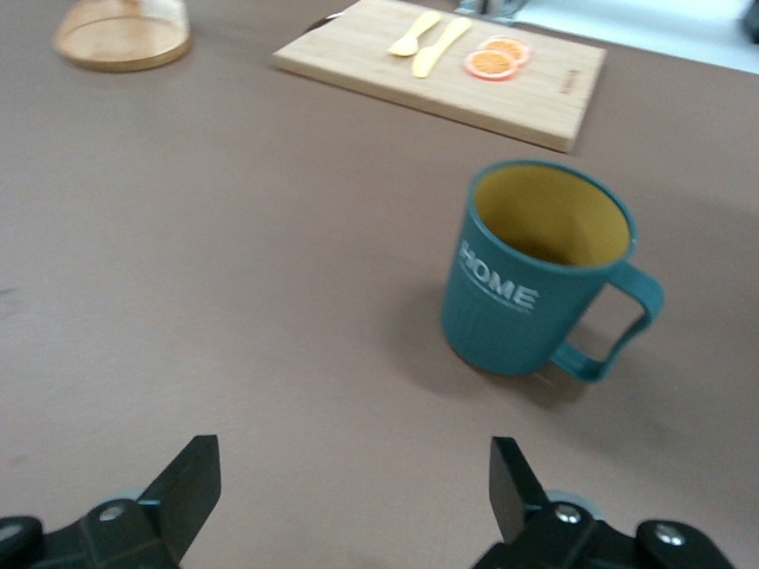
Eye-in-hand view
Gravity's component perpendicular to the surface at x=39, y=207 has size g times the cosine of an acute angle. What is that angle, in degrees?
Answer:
0 degrees
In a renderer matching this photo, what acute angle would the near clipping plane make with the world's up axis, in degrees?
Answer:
49 degrees
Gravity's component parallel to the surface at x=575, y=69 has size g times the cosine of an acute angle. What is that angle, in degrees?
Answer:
90 degrees
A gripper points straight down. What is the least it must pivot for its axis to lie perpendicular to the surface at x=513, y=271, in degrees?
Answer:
89 degrees
